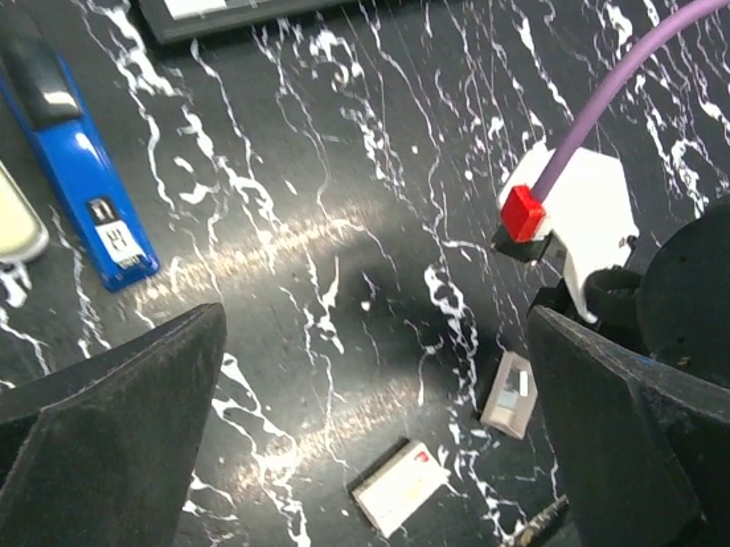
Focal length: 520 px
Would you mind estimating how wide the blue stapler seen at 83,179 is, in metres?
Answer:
0.031 m wide.
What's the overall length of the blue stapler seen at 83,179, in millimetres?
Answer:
It comes to about 150 mm.
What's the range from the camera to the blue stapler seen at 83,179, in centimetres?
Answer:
The camera is 26.4 cm from the blue stapler seen at 83,179.
